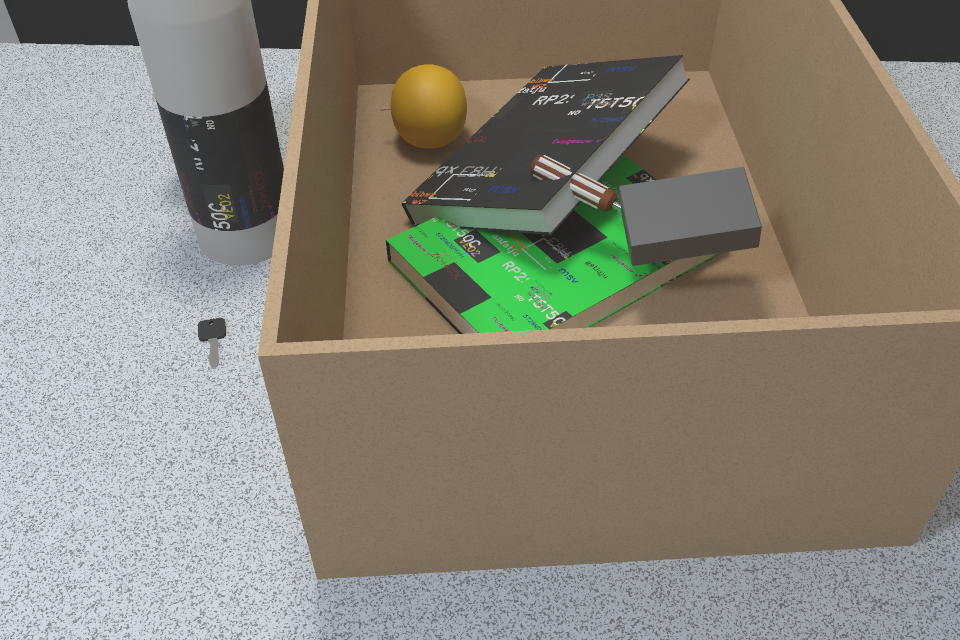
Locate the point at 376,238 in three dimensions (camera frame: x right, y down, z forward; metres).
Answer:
(-0.093, -0.074, 0.872)

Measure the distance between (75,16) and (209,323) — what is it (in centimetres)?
72.5

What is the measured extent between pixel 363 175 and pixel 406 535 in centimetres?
43.5

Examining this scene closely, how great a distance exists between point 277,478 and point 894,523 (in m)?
0.42

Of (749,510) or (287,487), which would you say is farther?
(287,487)

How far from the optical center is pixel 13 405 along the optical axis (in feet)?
2.45

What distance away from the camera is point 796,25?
0.79 m

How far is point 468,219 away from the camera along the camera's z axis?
2.722 feet

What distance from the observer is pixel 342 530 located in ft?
1.96

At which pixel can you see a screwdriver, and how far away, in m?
[577,183], 0.784 m

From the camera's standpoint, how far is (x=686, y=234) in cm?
73.3

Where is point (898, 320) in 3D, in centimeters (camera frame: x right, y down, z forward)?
(21.3, 0.0, 49.3)

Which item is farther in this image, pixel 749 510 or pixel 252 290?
pixel 252 290

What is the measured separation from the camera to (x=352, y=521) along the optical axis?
0.59 meters

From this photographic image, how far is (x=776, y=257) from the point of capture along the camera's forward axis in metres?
0.85

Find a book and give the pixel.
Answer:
(555, 127)

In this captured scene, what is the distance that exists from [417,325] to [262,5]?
68.0 centimetres

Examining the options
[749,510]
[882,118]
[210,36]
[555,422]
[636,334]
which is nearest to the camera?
[636,334]

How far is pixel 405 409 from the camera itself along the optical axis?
1.698 feet
